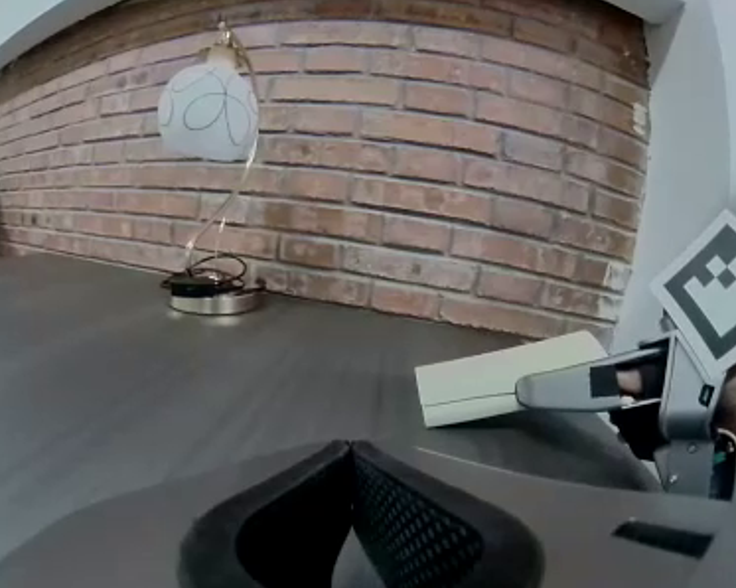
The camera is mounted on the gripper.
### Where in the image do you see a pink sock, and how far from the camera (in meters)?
Pink sock not visible.

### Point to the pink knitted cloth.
Not in the image.

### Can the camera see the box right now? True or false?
True.

